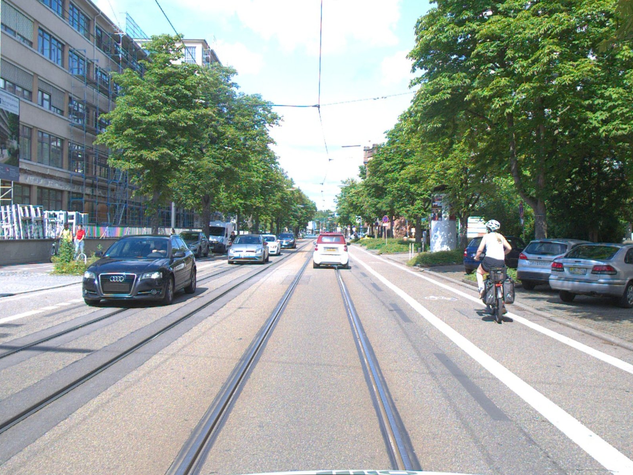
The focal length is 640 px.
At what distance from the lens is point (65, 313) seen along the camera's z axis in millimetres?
11974

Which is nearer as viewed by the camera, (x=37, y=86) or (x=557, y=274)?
(x=557, y=274)

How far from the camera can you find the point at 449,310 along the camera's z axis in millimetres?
13246

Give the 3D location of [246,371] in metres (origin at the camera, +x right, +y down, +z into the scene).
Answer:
(-0.78, 1.41, 7.09)

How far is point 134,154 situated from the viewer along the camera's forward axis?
101 ft

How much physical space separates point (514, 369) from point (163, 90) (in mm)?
29086

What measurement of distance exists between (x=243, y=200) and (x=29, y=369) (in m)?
59.0

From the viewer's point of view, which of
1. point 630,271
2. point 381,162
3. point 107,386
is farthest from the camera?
point 381,162

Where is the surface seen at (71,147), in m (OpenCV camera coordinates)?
(-20.65, -7.24, 54.33)

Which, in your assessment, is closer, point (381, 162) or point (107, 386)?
point (107, 386)

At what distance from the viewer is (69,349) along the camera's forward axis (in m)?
8.44

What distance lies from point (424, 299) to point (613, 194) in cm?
1575

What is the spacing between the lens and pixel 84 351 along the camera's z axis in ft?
27.2

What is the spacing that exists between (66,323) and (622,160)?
19.6m

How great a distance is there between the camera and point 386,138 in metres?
55.8

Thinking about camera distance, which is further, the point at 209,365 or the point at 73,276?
the point at 73,276

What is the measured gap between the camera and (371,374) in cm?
707

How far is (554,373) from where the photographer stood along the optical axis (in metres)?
7.32

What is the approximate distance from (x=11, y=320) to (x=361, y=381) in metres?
7.22

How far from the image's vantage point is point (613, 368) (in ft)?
25.1

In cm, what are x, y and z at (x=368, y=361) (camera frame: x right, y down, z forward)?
(63, 144, 777)

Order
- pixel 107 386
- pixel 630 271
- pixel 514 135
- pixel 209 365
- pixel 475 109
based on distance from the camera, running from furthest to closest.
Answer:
pixel 475 109
pixel 514 135
pixel 630 271
pixel 209 365
pixel 107 386

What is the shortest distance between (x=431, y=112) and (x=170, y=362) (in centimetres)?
1954
